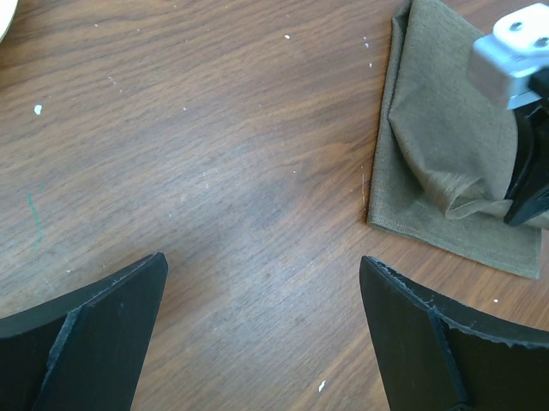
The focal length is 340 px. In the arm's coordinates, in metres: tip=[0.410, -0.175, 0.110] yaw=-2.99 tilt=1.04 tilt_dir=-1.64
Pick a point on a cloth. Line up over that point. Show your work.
Cloth: at (447, 147)
Going straight down, the gripper lands at: (219, 262)
Error right in the image: about 0.214 m
Error up in the image: about 0.109 m
Image right, in the arm's axes = (cos(yaw), sin(yaw)) = (cos(-2.99), sin(-2.99)) = (-0.989, -0.151)
Image up, in the arm's axes = (-sin(yaw), cos(yaw)) = (0.151, -0.989)
Move = error right * image right + error up * image up = 0.214 * (-0.989, -0.151) + 0.109 * (0.151, -0.989) = (-0.195, -0.140) m
Target = tip + move = (0.410, -0.175) + (-0.195, -0.140) = (0.215, -0.315) m
Length of the move = sqrt((-0.195)^2 + (-0.140)^2) = 0.240 m
Lined up before the move (within 0.02 m)? 0.240 >= 0.02, so no
